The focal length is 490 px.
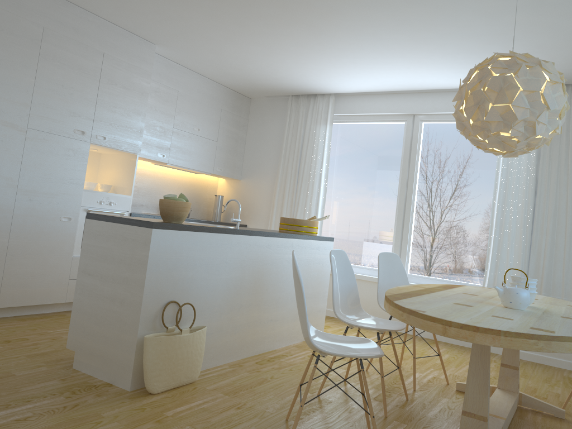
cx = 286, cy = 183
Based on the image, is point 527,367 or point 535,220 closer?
point 527,367

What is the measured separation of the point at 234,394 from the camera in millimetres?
2903

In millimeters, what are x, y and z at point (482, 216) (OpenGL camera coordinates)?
(2087, -351, -5241)

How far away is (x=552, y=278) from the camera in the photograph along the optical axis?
468 centimetres

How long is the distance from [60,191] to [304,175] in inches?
115

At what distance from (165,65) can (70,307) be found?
2721 mm

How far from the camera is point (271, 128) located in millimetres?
6683

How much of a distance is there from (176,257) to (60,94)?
215cm

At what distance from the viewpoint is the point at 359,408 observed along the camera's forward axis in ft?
9.61

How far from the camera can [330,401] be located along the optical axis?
2.99m

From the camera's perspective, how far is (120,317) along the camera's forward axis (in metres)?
2.87

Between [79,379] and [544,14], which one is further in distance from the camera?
[544,14]

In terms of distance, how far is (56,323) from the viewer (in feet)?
13.2

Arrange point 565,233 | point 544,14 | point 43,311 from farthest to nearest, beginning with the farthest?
point 565,233 → point 43,311 → point 544,14

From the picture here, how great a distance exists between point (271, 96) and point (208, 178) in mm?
1429

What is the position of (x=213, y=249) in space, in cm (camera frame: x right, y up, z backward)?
(-48, -44, -330)

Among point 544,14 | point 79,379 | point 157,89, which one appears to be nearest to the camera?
point 79,379

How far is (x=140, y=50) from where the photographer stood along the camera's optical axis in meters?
4.95

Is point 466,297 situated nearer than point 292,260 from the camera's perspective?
No

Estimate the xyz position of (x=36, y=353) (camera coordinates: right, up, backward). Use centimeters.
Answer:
(-162, -111, -321)

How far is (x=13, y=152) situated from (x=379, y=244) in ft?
12.7

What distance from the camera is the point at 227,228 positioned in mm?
3413

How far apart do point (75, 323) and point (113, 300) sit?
367 millimetres
